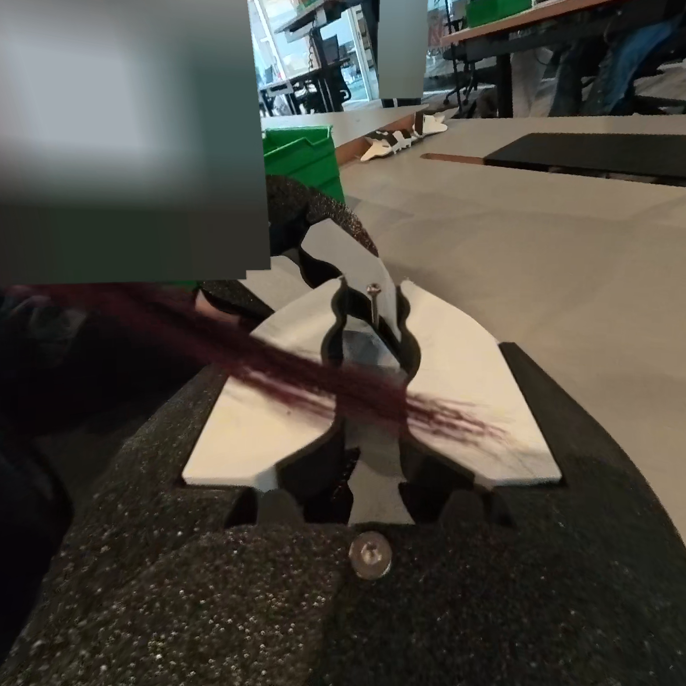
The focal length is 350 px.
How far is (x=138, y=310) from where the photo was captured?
116 mm

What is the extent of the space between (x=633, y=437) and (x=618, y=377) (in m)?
0.034

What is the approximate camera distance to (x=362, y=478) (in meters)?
0.179

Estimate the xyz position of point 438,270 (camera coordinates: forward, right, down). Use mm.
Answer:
(285, 81, -62)

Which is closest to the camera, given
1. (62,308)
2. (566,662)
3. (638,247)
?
(566,662)

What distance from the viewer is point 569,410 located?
7.2 cm

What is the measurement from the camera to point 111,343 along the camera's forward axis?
27.4cm

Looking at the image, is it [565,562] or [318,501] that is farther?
[318,501]

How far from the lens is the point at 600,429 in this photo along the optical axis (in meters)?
0.068

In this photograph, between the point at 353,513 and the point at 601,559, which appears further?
the point at 353,513

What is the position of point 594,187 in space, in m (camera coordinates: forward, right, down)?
(0.301, 0.237, -0.146)

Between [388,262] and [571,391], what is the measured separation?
19.5 cm

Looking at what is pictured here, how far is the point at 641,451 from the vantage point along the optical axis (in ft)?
0.468

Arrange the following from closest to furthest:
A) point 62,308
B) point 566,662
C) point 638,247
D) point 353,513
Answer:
point 566,662
point 353,513
point 638,247
point 62,308

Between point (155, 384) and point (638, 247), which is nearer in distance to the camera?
point (638, 247)

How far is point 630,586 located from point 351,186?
1.786 feet

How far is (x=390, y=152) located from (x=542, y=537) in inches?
24.81

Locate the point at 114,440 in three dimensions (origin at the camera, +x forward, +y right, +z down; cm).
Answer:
(26.3, -15.4, 6.4)

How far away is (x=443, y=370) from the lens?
8.4 cm

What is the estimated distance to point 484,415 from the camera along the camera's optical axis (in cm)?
7.3

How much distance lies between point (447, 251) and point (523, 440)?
26.3 centimetres

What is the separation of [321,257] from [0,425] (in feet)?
0.714

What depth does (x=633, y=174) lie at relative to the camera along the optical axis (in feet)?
0.982
